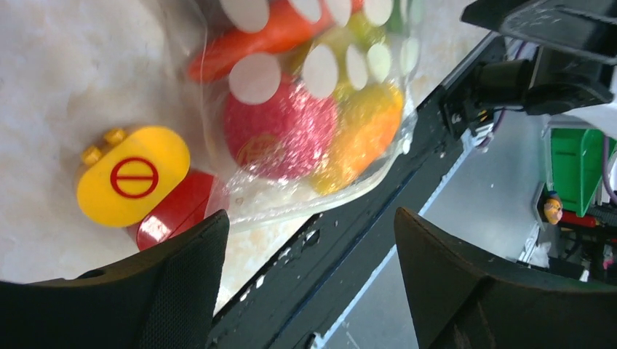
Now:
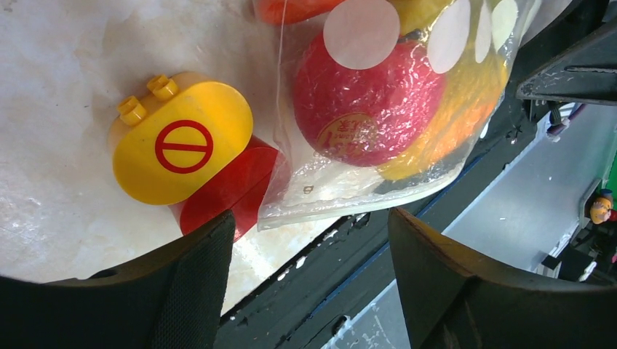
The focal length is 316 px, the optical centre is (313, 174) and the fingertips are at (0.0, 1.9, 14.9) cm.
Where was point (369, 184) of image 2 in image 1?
[292, 193]
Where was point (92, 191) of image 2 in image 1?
[61, 227]
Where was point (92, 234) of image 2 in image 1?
[63, 265]
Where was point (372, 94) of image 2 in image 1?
[271, 120]
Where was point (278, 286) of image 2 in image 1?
[241, 306]
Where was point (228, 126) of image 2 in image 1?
[169, 159]
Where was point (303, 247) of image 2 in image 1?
[260, 267]
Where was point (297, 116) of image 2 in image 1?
[219, 144]
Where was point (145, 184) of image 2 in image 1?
[105, 210]
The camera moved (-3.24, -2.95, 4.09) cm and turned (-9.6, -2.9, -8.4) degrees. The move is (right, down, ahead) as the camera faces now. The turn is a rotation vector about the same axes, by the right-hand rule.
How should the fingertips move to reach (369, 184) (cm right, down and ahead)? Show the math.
Same point in image 1: (292, 193)
Lens distortion: small
Corrected for the turn = (292, 193) rotated by (9.6, 2.9, 8.4) degrees = (309, 138)
Parallax in x = 309 - 369 = -60 px
Pixels from centre = 309 - 313 = -4 px
Depth = (focal length · move right - pixels from centre · move ahead) / parallax = (316 · (-3.24) - (-4) · 4.09) / (-60) = (-1023.84 - (-16.36)) / (-60) = -1007.48 / (-60) = 16.8 cm
Right of the camera = (x - centre x) · depth / focal length = (369 - 313) · 16.8 / 316 = 3.0 cm
Down from the camera = (y - centre y) · depth / focal length = (184 - 174) · 16.8 / 316 = 0.5 cm
From the fingertips = (right, down, depth) - fingertips = (3.0, 0.5, 16.8) - (0.0, 1.9, 14.9) = (3.0, -1.4, 1.9) cm
Between the fingers? no
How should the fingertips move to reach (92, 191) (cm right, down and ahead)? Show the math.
Same point in image 1: (61, 227)
Lens distortion: small
Corrected for the turn = (61, 227) rotated by (9.6, 2.9, 8.4) degrees = (86, 138)
Parallax in y = 138 - 191 = -53 px
Pixels from centre = 138 - 174 = -36 px
Depth = (focal length · move down - pixels from centre · move ahead) / parallax = (316 · (-2.95) - (-36) · 4.09) / (-53) = (-932.2 - (-147.24)) / (-53) = -784.96 / (-53) = 14.8 cm
Right of the camera = (x - centre x) · depth / focal length = (92 - 313) · 14.8 / 316 = -10.4 cm
Down from the camera = (y - centre y) · depth / focal length = (191 - 174) · 14.8 / 316 = 0.8 cm
From the fingertips = (right, down, depth) - fingertips = (-10.4, 0.8, 14.8) - (0.0, 1.9, 14.9) = (-10.4, -1.1, -0.1) cm
Between the fingers? no
